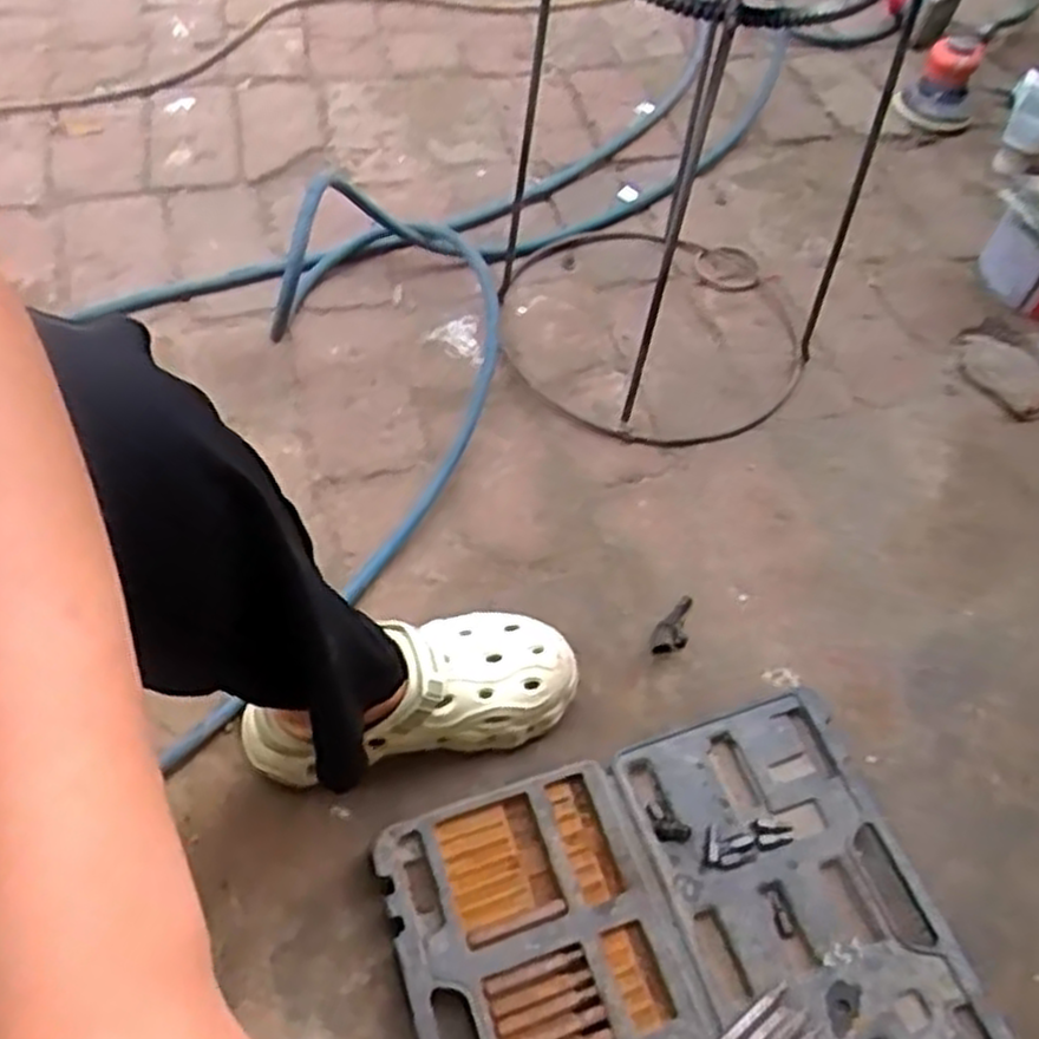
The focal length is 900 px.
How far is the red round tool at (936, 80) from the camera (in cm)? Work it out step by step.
Edge pixels: (944, 36), (944, 134)
Physical span parallel to the image plane ≈ 14.8 cm
Span in pixels = 134 - 36 = 98 px
Depth = focal length × physical span / span in pixels = 900 × 14.8 / 98 = 135.9 cm
